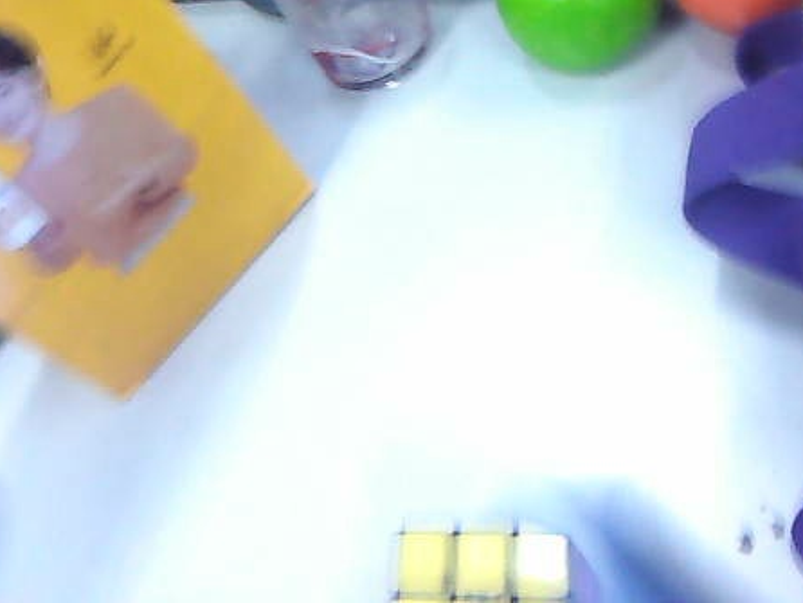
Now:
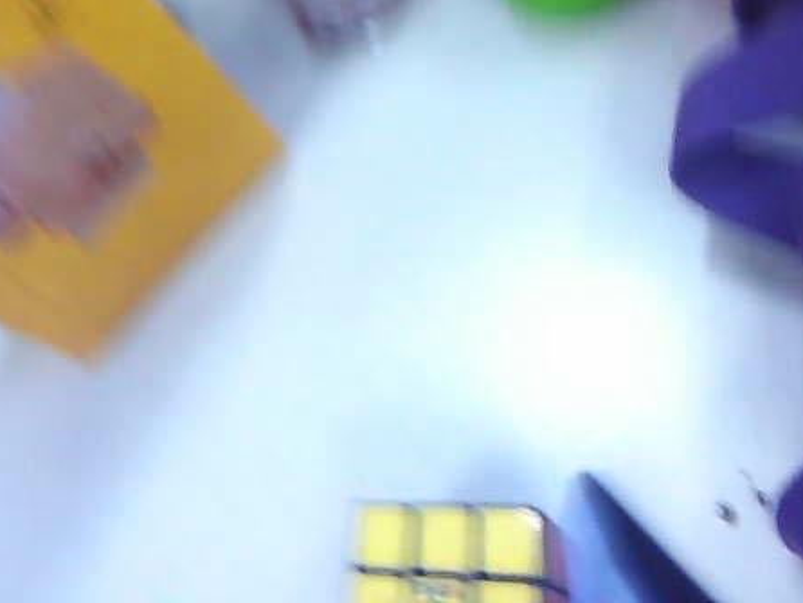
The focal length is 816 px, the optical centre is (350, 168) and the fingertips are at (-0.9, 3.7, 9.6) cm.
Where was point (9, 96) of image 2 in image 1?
[65, 125]
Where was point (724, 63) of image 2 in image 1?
[732, 104]
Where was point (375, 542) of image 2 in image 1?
[412, 570]
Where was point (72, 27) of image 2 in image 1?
[126, 63]
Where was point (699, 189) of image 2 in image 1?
[710, 225]
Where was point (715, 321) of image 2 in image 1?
[729, 352]
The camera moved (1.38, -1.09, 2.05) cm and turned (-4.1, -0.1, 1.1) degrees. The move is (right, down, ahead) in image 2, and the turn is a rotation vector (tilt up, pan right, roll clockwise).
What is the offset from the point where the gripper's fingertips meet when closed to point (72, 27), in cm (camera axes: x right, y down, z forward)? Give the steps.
Same point in image 1: (126, 63)
Lens distortion: small
Without the rotation = (126, 63) rotated by (4.1, 0.1, -1.1) degrees = (122, 7)
Parallax in x = 122 - 72 = 50 px
Pixels from centre = 122 - 350 = -228 px
Depth = (focal length × move right - pixels from centre × move ahead) / parallax = (816 × 1.38 - (-228) × 2.05) / 50 = (1126.08 - (-467.4)) / 50 = 1593.48 / 50 = 31.9 cm
Right of the camera = (x - centre x) × depth / focal length = (72 - 350) × 31.9 / 816 = -10.9 cm
Down from the camera = (y - centre y) × depth / focal length = (27 - 168) × 31.9 / 816 = -5.5 cm
Offset = (right, down, depth) - fingertips = (-10.9, -5.5, 31.9) - (-0.9, 3.7, 9.6) = (-10.0, -9.2, 22.3) cm
Would closing now pinch that exact spot? no
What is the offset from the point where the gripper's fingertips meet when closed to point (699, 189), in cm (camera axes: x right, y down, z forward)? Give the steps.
Same point in image 1: (710, 225)
Lens distortion: small
Without the rotation = (710, 225) rotated by (4.1, 0.1, -1.1) degrees = (711, 160)
Parallax in y = 160 - 189 = -29 px
Pixels from centre = 160 - 168 = -8 px
Depth = (focal length × move down - pixels from centre × move ahead) / parallax = (816 × (-1.09) - (-8) × 2.05) / (-29) = (-889.44 - (-16.4)) / (-29) = -873.04 / (-29) = 30.1 cm
Right of the camera = (x - centre x) × depth / focal length = (699 - 350) × 30.1 / 816 = 12.9 cm
Down from the camera = (y - centre y) × depth / focal length = (189 - 168) × 30.1 / 816 = 0.8 cm
Offset = (right, down, depth) - fingertips = (12.9, 0.8, 30.1) - (-0.9, 3.7, 9.6) = (13.8, -2.9, 20.5) cm
Would closing now pinch that exact spot? no
